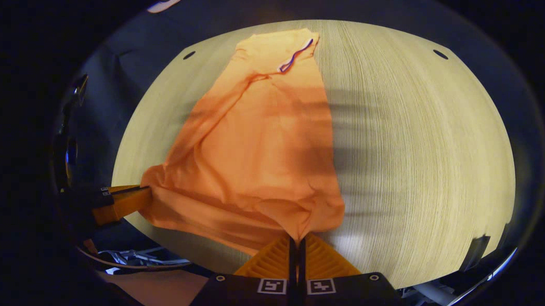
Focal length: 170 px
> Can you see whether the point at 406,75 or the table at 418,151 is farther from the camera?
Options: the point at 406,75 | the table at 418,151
the point at 406,75
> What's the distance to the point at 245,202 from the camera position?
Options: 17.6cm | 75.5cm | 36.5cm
17.6cm
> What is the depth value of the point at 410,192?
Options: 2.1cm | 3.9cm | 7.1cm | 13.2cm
13.2cm
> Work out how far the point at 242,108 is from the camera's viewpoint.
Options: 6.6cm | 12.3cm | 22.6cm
22.6cm
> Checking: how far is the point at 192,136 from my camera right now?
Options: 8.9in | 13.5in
8.9in
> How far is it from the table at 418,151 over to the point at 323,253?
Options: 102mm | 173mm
173mm
